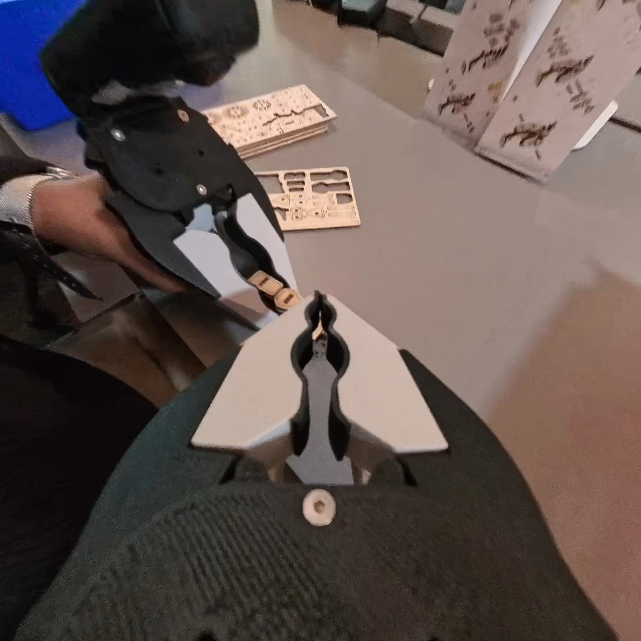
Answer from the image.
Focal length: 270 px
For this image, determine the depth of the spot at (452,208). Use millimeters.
288 mm.
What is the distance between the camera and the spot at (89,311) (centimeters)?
71.9 cm.
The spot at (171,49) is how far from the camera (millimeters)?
88 mm.
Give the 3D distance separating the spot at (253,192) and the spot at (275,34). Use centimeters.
51.0 cm.
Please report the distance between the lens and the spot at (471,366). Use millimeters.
210 mm.
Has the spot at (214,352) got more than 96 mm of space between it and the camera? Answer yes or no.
Yes.
